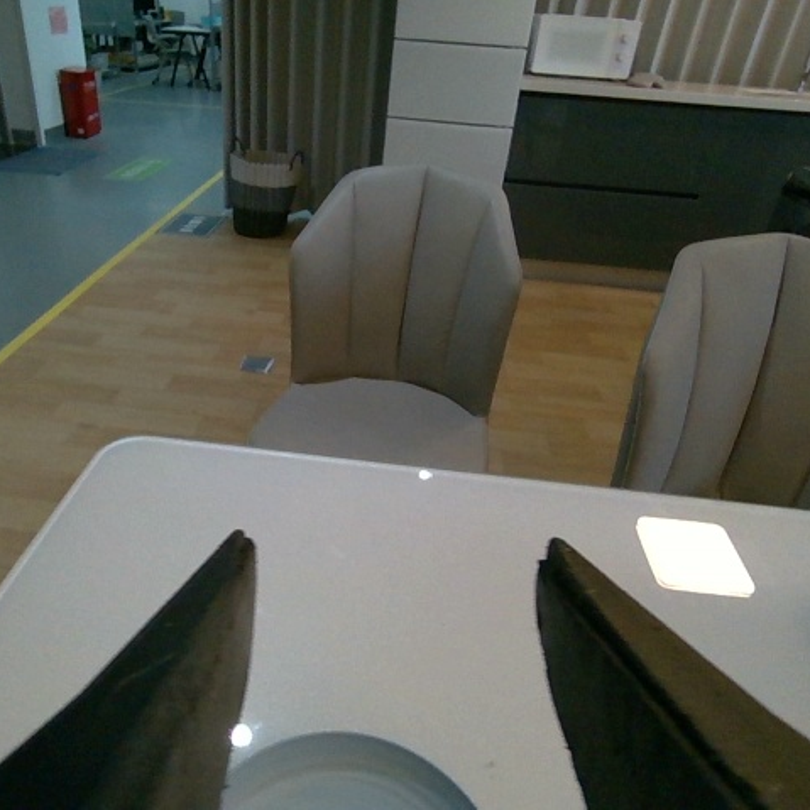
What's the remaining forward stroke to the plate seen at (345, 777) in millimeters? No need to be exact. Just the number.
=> 187
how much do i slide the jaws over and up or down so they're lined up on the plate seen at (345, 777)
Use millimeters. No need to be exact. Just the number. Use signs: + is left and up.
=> (1, -361)
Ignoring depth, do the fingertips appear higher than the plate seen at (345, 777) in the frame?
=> yes
